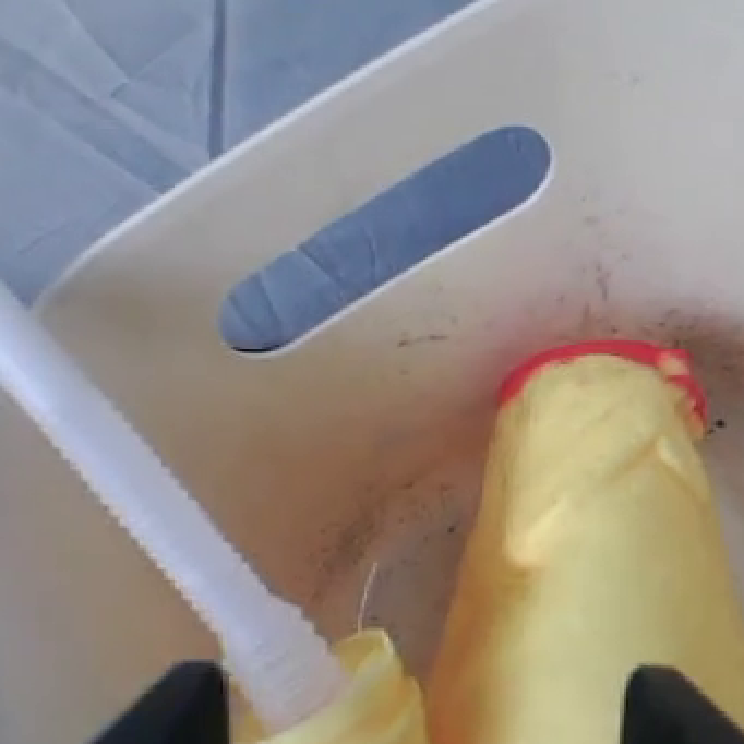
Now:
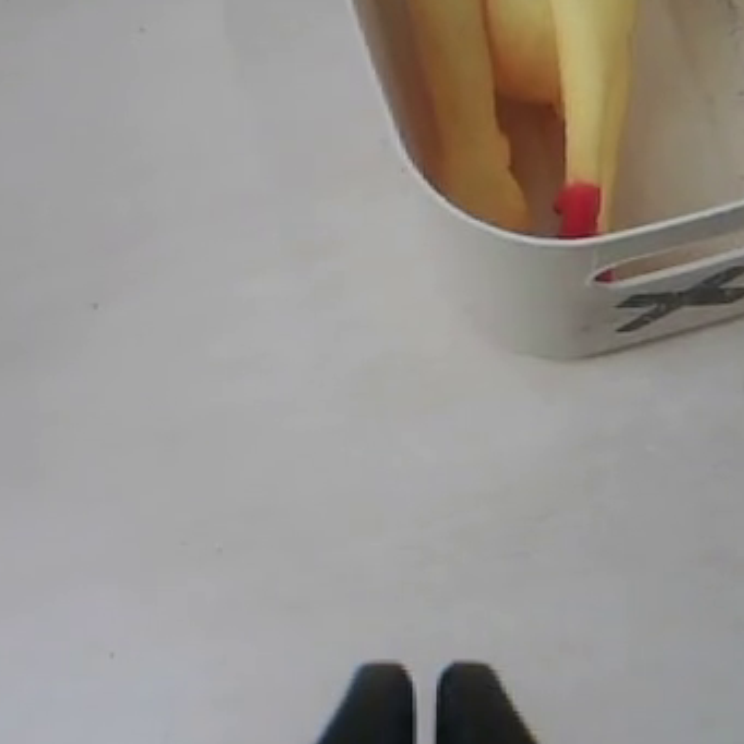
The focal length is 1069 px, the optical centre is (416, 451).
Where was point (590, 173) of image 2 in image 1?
out of view
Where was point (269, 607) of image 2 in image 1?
out of view
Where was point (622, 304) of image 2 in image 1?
out of view
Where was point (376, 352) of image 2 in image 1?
out of view
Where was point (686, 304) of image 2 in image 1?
out of view
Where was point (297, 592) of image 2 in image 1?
out of view
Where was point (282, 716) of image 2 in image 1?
out of view
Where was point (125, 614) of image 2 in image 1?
out of view
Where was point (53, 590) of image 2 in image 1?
out of view
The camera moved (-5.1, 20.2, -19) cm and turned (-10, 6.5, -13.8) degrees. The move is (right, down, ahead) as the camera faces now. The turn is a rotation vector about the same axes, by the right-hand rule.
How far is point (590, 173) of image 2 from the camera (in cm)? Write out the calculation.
In image 1: out of view, so can't triangulate
Depth by eye ≈ 37.5 cm
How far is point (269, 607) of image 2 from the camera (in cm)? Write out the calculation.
In image 1: out of view, so can't triangulate
Depth by eye ≈ 43.7 cm
